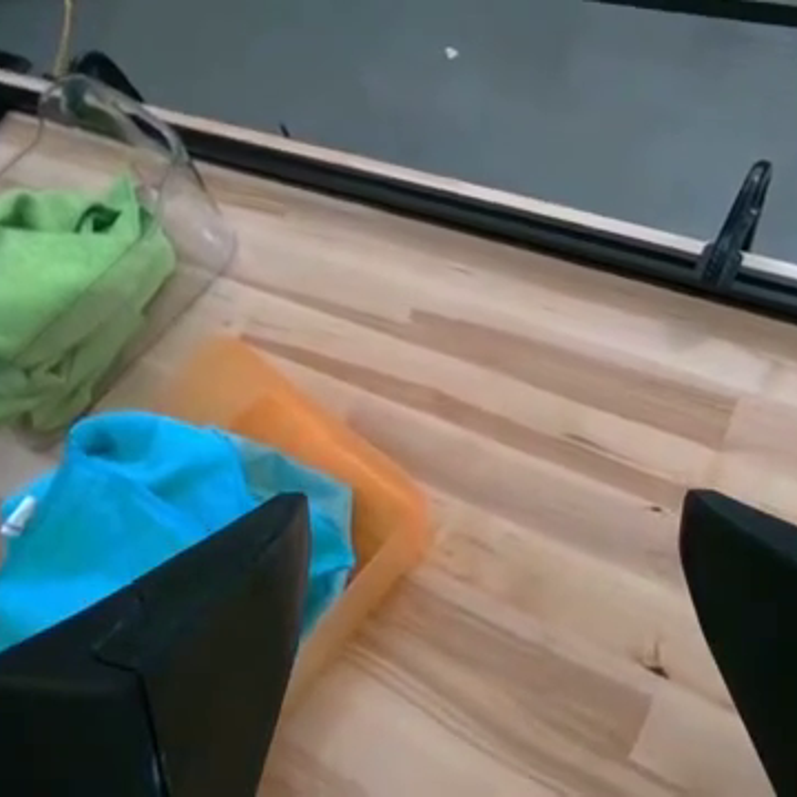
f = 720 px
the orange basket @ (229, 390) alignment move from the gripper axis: 16.2 centimetres left and 12.1 centimetres down
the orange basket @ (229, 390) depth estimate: 52.3 centimetres
